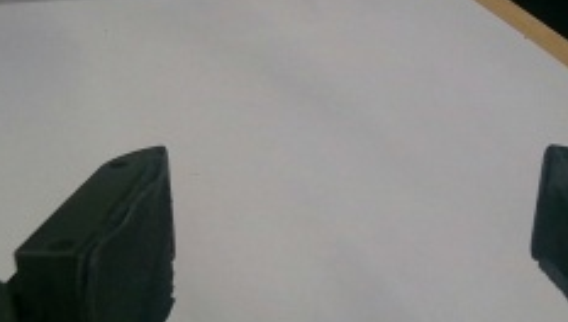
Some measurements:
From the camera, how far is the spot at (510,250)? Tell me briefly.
The depth of the spot at (510,250) is 248 millimeters.
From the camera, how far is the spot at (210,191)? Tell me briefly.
The depth of the spot at (210,191) is 231 millimeters.
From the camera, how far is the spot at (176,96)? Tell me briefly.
The depth of the spot at (176,96) is 269 millimeters.
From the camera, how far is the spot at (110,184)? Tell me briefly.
The depth of the spot at (110,184) is 82 millimeters.
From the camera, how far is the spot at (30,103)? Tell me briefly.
The depth of the spot at (30,103) is 242 millimeters.
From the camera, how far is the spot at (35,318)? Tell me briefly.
The depth of the spot at (35,318) is 66 millimeters.
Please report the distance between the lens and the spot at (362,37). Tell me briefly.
From where the picture was taken, the spot at (362,37) is about 356 millimeters away.
